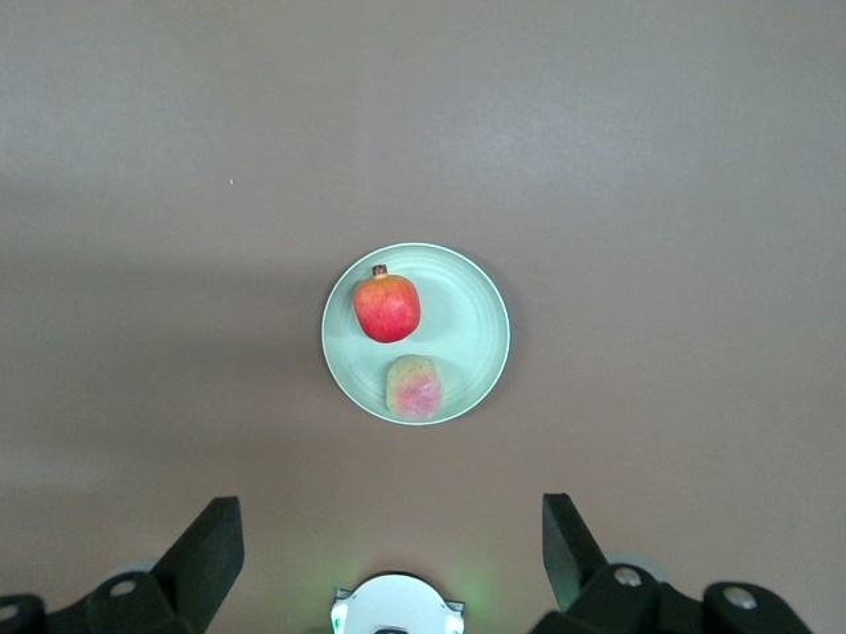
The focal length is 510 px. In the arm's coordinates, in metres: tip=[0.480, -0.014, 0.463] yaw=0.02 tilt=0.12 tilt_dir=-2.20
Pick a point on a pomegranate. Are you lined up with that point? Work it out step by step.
Pomegranate: at (386, 303)
Spot straight below the gripper: (442, 286)
Error right in the image ≈ -0.058 m
Error up in the image ≈ -0.008 m
Image right, in the arm's axes = (cos(yaw), sin(yaw)) = (cos(0.02), sin(0.02)) = (1.000, 0.020)
Image up, in the arm's axes = (-sin(yaw), cos(yaw)) = (-0.020, 1.000)
Move = error right × image right + error up × image up = -0.058 × (1.000, 0.020) + (-0.008) × (-0.020, 1.000) = (-0.058, -0.009) m
New position = tip + move = (0.480, -0.014) + (-0.058, -0.009) = (0.422, -0.023) m
Distance to move = √((-0.058)² + (-0.009)²) = 0.059 m
Lined up (within 0.02 m)? 0.059 ≥ 0.02, so no
